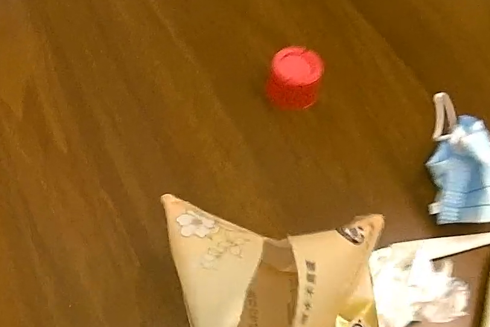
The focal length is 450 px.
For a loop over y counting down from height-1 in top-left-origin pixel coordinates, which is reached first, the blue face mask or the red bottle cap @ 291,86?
the blue face mask

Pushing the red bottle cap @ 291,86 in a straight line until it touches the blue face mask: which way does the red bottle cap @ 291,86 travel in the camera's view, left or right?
right

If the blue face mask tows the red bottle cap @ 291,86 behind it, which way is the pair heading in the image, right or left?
right

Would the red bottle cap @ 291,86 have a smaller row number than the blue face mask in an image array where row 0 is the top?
yes

